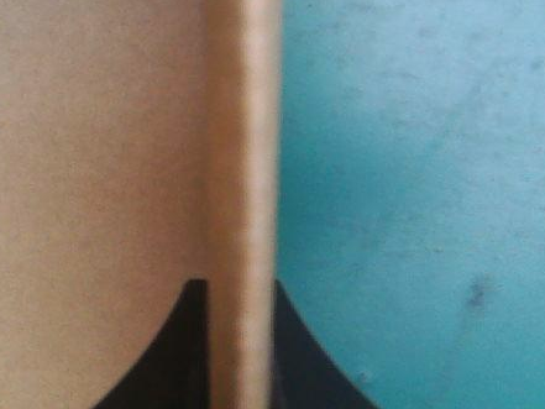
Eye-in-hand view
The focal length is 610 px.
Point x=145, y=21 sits 5.0 inches from the camera.
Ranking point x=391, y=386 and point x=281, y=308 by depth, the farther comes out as point x=391, y=386.
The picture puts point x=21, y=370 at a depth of 6.1 inches.
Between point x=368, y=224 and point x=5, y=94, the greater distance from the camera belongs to point x=368, y=224.
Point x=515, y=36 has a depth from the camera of 5.8 inches.
